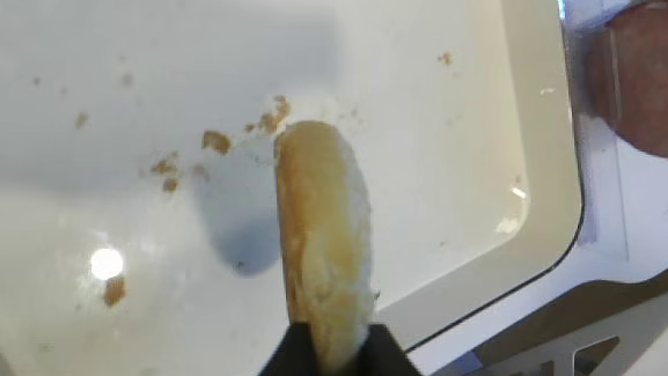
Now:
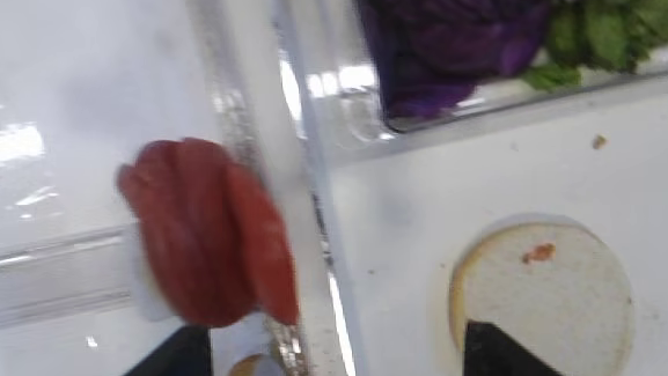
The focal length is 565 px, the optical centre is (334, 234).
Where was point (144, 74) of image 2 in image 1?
out of view
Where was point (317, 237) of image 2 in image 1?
out of view
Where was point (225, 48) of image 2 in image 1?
out of view
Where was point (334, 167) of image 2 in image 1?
out of view
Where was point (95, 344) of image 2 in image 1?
out of view
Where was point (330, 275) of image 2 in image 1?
out of view
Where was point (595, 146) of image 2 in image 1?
out of view
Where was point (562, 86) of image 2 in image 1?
out of view
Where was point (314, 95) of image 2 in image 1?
out of view
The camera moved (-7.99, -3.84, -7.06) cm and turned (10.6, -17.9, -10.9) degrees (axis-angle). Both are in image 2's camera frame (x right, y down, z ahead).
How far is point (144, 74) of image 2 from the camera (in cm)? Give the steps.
Match in image 1: out of view, so can't triangulate
Depth by eye ≈ 25.8 cm
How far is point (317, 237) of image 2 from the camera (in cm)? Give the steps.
Match in image 1: out of view, so can't triangulate
Depth by eye ≈ 27.3 cm
